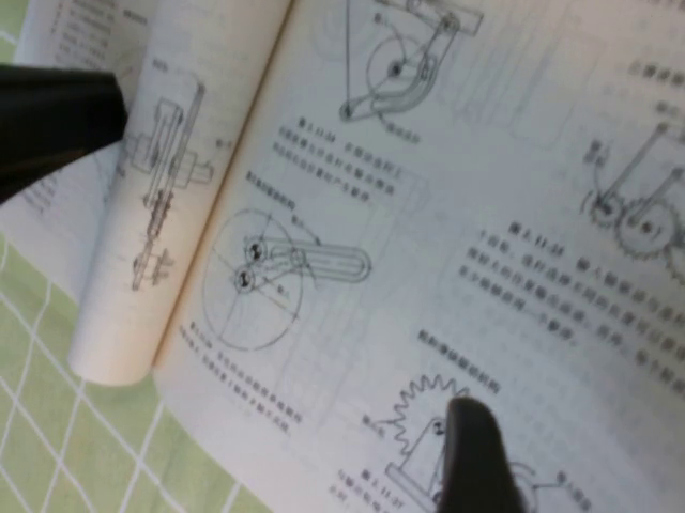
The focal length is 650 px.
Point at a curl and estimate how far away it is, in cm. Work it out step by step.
Location: (127, 278)
Opposite edges: (119, 163), (215, 200)
Size in the image = sqrt((215 - 119)**2 + (200 - 163)**2) = 103 px
Actual size ~ 3.0 cm
Depth = focal length * actual size / size in the image = 650 * 3.0 / 103 = 18.9 cm
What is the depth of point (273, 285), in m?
0.19
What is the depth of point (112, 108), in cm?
20.5
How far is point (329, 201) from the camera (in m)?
0.18
